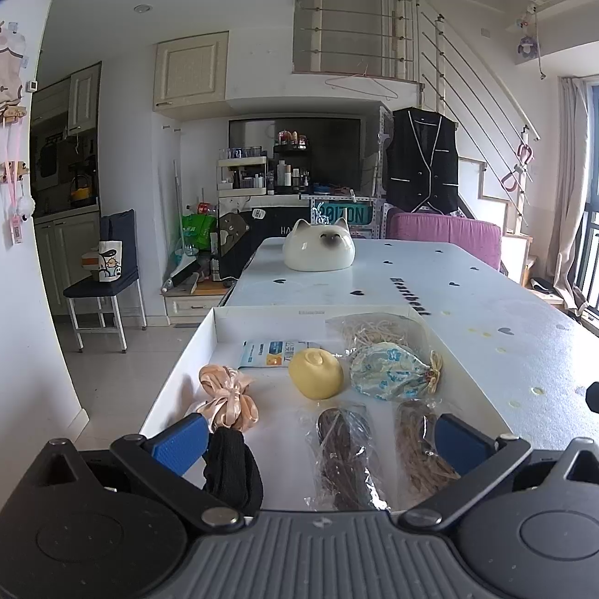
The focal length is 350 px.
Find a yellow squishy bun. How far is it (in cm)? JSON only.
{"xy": [315, 373], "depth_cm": 32.7}
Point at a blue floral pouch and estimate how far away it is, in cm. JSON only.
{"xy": [387, 371], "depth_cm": 33.5}
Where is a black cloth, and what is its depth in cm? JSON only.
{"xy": [232, 468], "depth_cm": 20.5}
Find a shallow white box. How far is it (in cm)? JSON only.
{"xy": [216, 332], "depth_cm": 45.0}
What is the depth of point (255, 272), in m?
0.786
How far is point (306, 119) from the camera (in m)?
2.076
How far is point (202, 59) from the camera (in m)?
1.474
